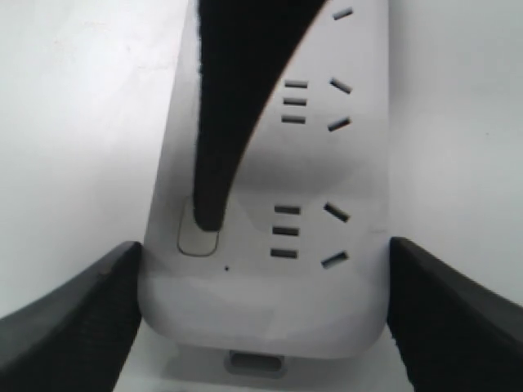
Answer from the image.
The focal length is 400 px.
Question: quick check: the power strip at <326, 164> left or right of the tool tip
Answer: right

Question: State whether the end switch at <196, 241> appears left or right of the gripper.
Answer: left

